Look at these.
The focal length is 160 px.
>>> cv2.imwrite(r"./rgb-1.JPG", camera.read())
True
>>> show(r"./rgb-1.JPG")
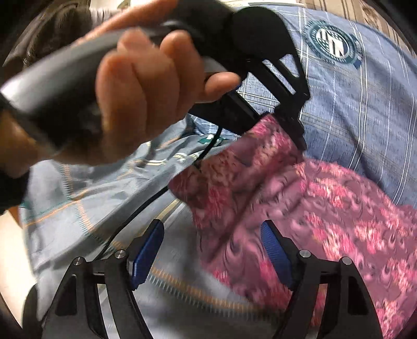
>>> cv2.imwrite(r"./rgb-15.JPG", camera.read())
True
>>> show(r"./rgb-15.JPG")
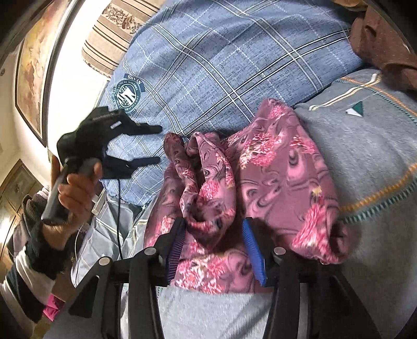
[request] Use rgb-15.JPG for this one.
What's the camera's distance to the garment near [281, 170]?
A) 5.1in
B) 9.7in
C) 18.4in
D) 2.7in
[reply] A) 5.1in
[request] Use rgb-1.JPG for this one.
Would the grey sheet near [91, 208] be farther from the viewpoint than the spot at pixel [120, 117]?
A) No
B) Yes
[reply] B) Yes
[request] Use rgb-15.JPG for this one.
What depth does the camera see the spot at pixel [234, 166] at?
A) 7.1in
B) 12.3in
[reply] A) 7.1in
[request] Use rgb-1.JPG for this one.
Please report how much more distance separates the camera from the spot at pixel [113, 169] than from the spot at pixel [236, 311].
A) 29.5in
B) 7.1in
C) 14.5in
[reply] B) 7.1in
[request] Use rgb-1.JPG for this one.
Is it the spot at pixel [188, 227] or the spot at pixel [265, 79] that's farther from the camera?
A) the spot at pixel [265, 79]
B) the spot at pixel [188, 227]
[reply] B) the spot at pixel [188, 227]
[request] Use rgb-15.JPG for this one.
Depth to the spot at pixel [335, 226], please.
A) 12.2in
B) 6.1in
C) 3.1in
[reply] C) 3.1in
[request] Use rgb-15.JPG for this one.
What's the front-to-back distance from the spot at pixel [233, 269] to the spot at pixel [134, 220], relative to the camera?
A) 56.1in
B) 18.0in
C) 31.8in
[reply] B) 18.0in
